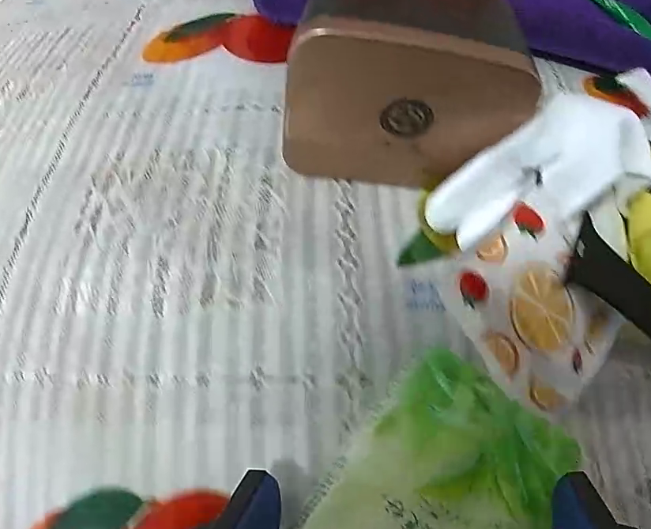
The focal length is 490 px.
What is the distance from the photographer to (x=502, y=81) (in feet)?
0.453

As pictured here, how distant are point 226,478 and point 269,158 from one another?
11.7 cm

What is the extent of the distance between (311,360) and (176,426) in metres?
0.044

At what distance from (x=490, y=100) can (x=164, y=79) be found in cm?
15.0

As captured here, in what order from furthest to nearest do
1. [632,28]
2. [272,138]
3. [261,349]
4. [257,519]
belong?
1. [632,28]
2. [272,138]
3. [261,349]
4. [257,519]

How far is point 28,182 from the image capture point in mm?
174

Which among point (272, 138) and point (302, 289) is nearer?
point (302, 289)

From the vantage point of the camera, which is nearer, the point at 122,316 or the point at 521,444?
the point at 521,444

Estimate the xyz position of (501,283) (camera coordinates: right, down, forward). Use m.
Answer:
(0.049, 0.005, 0.131)

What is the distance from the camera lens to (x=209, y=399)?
131mm

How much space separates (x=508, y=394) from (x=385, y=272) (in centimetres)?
5.7

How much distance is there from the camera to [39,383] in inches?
5.08

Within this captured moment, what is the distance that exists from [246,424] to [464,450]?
0.196ft

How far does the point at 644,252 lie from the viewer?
154mm

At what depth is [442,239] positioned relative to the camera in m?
0.169

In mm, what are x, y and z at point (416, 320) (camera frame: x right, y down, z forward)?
(28, 17, 149)

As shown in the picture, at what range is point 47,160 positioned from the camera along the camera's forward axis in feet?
0.596

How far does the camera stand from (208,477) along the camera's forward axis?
0.118 m

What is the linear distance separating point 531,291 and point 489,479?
2.30 inches

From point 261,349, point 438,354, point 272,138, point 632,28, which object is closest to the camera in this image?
point 438,354

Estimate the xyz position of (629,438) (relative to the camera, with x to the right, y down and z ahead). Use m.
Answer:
(0.100, 0.056, 0.131)

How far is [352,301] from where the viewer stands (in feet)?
0.495
